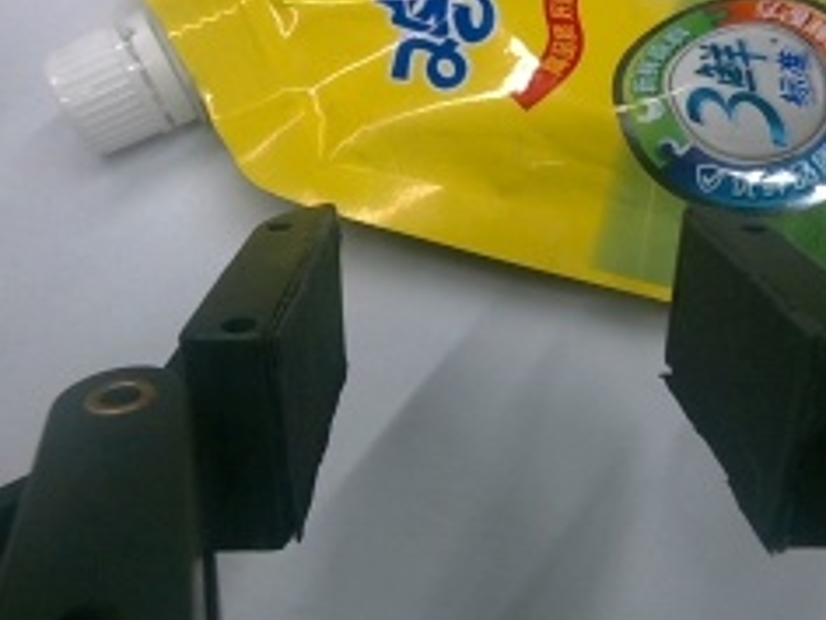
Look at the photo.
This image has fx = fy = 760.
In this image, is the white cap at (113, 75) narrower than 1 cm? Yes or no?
No.
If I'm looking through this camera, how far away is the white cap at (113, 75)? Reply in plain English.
Maybe 13.1 cm.
